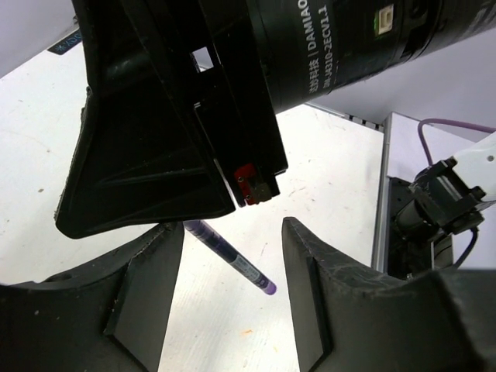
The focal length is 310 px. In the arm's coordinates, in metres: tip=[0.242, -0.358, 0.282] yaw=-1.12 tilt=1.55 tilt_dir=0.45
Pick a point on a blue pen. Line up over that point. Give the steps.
Blue pen: pixel (200, 229)
Going straight down, the gripper lands at: (231, 223)
Error right in the picture ≈ -0.014 m
Error up in the picture ≈ 0.005 m
Picture right, in the arm's axes = (cos(yaw), sin(yaw)) = (cos(-1.12), sin(-1.12)) = (0.436, -0.900)
Picture up, in the arm's axes = (-sin(yaw), cos(yaw)) = (0.900, 0.436)
Move = error right × picture right + error up × picture up = -0.014 × (0.436, -0.900) + 0.005 × (0.900, 0.436) = (-0.002, 0.015) m
Target = tip + move = (0.242, -0.358) + (-0.002, 0.015) = (0.240, -0.343) m
Length of the move = √((-0.002)² + 0.015²) = 0.015 m
Lined up before moving (within 0.02 m)? 0.015 < 0.02, so yes
